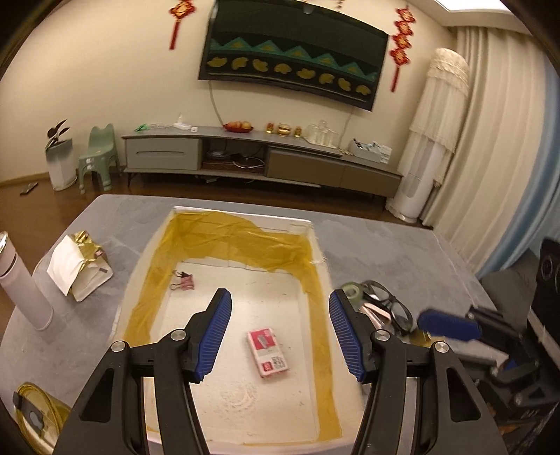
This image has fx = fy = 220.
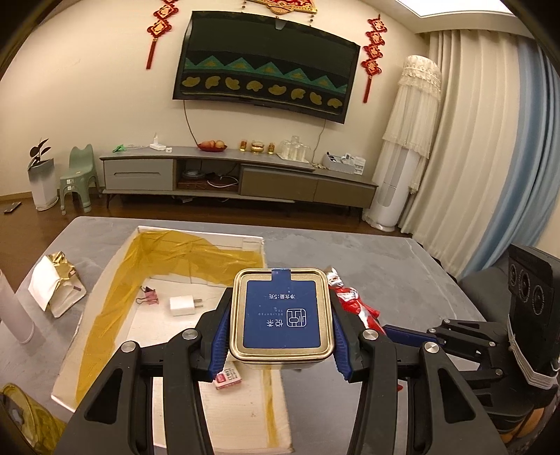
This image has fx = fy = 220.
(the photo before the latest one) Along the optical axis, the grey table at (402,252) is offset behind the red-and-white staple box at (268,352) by 29.0 centimetres.
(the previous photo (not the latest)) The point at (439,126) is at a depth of 123.5 centimetres.
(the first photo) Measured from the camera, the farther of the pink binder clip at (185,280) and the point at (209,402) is the pink binder clip at (185,280).
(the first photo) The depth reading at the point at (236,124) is 145.9 centimetres.
